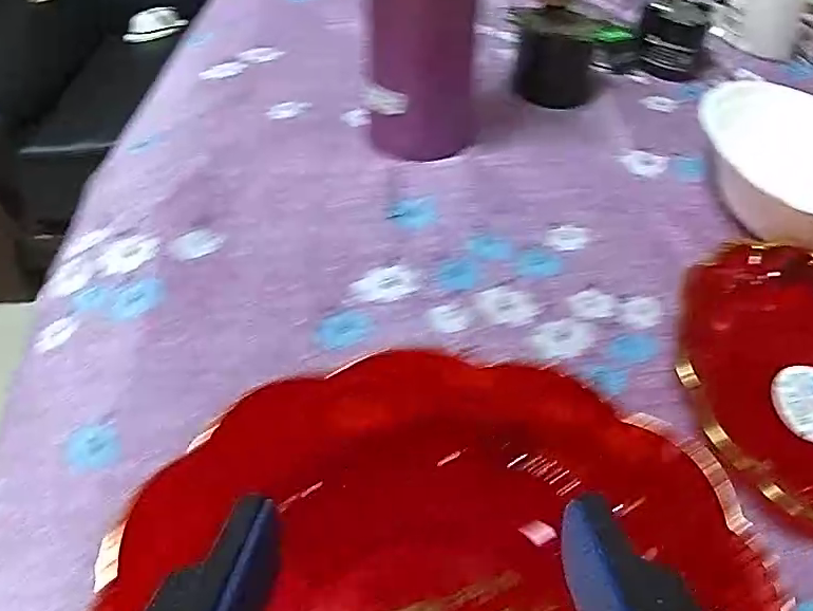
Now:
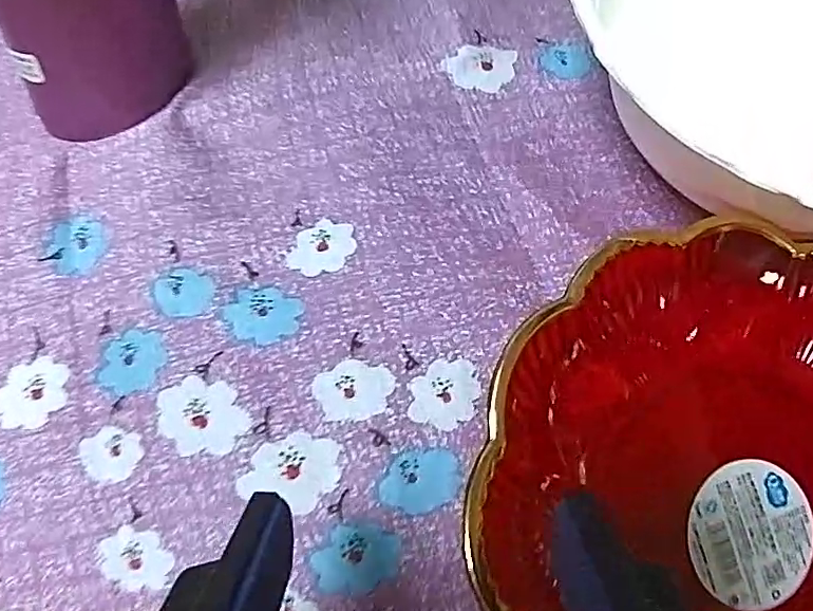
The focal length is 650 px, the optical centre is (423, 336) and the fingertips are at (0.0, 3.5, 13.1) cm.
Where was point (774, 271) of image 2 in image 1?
out of view
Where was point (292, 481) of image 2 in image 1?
[564, 341]
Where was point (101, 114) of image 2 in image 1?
[426, 145]
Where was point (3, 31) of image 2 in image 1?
[373, 75]
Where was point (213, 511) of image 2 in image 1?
[518, 350]
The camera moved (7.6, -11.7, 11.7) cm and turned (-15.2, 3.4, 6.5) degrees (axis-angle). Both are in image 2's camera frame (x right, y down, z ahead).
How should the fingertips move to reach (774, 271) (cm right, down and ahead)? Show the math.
Same point in image 1: out of view, so can't triangulate
Estimated depth ~ 17.4 cm
Right of the camera ~ 10.5 cm
Down from the camera ~ -2.0 cm
Offset = (right, down, depth) - fingertips = (10.5, -2.0, 17.4) - (0.0, 3.5, 13.1) = (10.5, -5.5, 4.3) cm
Would the fingertips close on that exact spot? no
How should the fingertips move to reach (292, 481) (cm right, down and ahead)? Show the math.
Same point in image 1: (564, 341)
Lens distortion: small
Without the rotation = (564, 341) rotated by (15.2, -3.4, -6.5) degrees = (518, 151)
Shift in y = 151 - 481 = -330 px
Pixels from centre = 151 - 336 = -185 px
Depth = (focal length * move down - pixels from centre * move ahead) / shift = (650 * (-11.7) - (-185) * 11.7) / (-330) = (-7605 - (-2164.5)) / (-330) = -5440.5 / (-330) = 16.5 cm
Right of the camera = (x - centre x) * depth / focal length = (292 - 423) * 16.5 / 650 = -3.3 cm
Down from the camera = (y - centre y) * depth / focal length = (481 - 336) * 16.5 / 650 = 3.7 cm
Offset = (right, down, depth) - fingertips = (-3.3, 3.7, 16.5) - (0.0, 3.5, 13.1) = (-3.3, 0.2, 3.4) cm
Would the fingertips close on that exact spot? no
